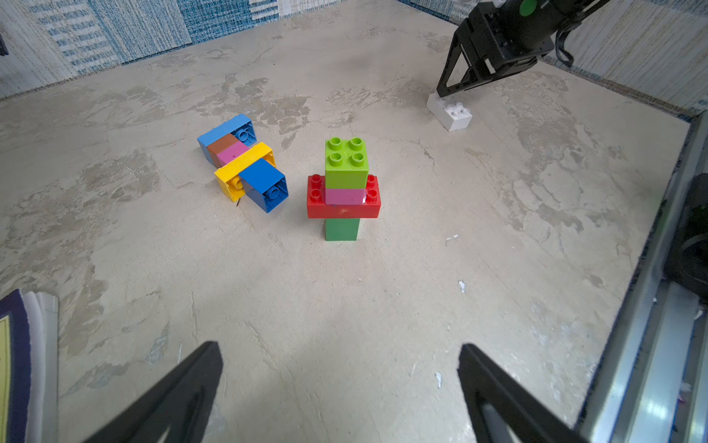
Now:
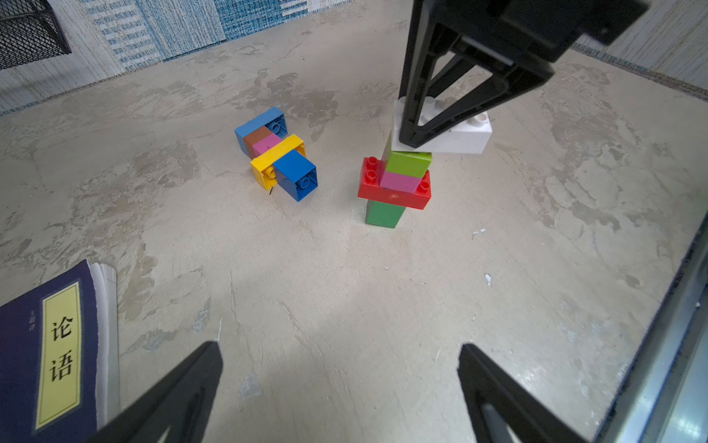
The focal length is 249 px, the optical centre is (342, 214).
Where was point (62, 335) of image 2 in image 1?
out of view
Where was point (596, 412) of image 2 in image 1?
[568, 416]
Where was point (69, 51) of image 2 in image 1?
[5, 52]
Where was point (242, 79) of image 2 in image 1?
[208, 84]
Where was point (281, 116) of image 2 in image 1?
[249, 123]
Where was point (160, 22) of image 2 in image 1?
[117, 23]
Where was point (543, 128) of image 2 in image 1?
[510, 133]
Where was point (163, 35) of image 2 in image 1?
[121, 37]
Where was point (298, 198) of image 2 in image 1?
[267, 209]
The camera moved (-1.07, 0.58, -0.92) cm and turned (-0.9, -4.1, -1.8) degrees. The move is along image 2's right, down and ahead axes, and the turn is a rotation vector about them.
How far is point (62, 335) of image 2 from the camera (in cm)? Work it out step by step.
Same point in image 1: out of view, so can't triangulate
Depth ≈ 19.3 cm
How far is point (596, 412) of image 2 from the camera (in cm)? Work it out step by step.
Same point in image 1: (568, 416)
Lens distortion: small, but non-square pixels can throw off triangulation
Depth ≈ 17.7 cm
